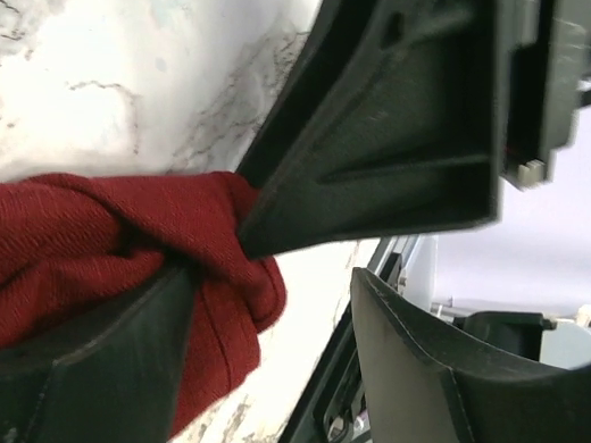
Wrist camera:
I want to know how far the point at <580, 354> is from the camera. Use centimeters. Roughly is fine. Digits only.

30

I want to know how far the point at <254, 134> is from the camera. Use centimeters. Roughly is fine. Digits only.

20

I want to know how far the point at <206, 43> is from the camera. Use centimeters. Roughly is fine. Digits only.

16

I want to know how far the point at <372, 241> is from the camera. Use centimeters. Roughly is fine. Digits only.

39

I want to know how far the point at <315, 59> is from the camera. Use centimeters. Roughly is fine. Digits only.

15

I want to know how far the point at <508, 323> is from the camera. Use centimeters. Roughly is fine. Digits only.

34

